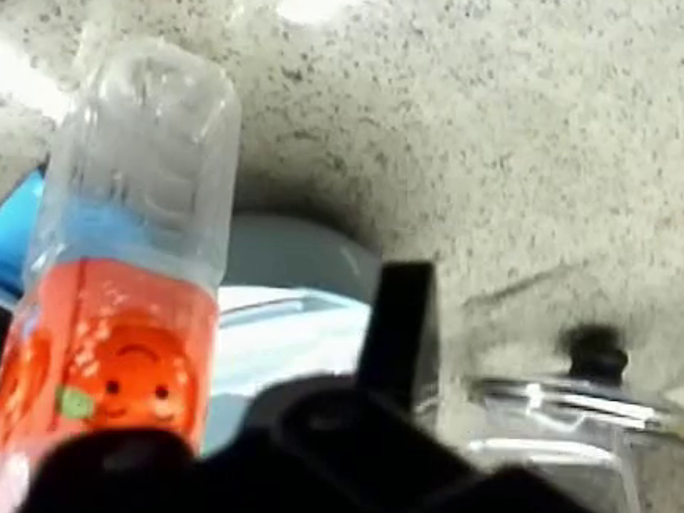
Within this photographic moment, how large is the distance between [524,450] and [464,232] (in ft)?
0.861

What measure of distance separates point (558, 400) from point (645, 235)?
0.188 metres

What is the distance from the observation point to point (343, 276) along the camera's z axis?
2.327 ft

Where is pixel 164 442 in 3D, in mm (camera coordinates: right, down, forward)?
(-16, 18, 116)

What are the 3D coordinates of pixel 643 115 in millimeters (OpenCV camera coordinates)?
(175, -82, 650)

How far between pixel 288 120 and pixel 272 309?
0.111 metres

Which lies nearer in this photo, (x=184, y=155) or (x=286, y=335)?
(x=184, y=155)

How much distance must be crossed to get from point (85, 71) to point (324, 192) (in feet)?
0.512

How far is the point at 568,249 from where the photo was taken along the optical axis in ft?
2.513

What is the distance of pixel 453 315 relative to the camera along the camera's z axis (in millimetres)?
835

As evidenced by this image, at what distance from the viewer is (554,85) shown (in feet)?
2.079

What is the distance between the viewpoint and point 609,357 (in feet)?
2.848

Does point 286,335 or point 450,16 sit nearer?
point 450,16

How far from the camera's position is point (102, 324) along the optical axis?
21.04 inches

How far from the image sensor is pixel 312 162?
70.0cm

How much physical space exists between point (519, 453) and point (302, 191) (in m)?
0.338

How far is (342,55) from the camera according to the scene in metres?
0.625

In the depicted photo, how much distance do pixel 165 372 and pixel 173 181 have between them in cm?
10.2

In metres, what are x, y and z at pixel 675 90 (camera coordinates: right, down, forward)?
(0.188, -0.094, 0.631)

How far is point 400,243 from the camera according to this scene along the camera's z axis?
2.505 ft
